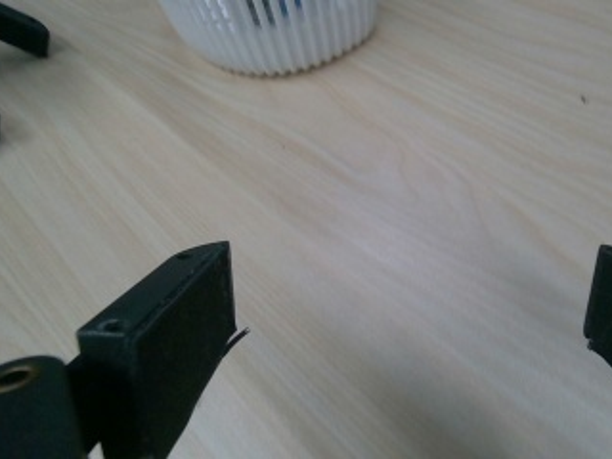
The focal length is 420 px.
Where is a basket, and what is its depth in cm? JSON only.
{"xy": [270, 33], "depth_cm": 22.5}
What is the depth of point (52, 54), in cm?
28.9
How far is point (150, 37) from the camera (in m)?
0.289
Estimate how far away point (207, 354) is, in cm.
8.1
